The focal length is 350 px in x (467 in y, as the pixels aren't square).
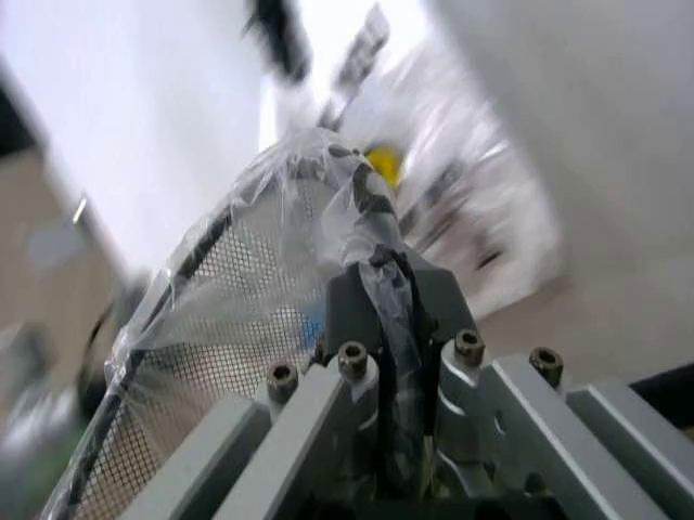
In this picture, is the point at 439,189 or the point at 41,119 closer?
the point at 439,189

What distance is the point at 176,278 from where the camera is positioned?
0.642 ft

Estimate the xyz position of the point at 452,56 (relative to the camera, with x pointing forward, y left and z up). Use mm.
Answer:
(324, -102, 144)

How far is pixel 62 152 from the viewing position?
2.962 feet

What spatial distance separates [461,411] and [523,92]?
1.114ft

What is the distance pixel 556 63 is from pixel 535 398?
34.7 centimetres

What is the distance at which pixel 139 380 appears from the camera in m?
0.198

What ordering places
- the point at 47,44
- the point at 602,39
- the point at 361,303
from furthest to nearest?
the point at 47,44 → the point at 602,39 → the point at 361,303

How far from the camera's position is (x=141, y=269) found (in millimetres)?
902

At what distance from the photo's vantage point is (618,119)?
32.0cm

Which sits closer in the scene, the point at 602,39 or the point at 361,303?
the point at 361,303

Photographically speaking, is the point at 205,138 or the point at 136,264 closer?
the point at 205,138

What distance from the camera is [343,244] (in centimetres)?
13.0

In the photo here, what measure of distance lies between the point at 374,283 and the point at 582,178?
335 mm

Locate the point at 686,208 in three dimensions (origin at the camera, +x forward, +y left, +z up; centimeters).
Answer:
(31.5, -31.2, 3.8)

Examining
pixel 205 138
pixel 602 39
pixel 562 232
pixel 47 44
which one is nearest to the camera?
pixel 602 39

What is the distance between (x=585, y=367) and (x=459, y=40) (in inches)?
12.37

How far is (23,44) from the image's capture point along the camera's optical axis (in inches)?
32.08

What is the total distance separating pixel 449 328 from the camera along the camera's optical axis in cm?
10.1

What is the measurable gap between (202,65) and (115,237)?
0.541m

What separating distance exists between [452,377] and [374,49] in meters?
0.336

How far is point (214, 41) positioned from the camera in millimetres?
540

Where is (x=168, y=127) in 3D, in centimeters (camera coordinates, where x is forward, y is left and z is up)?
(66.2, 33.0, 19.4)
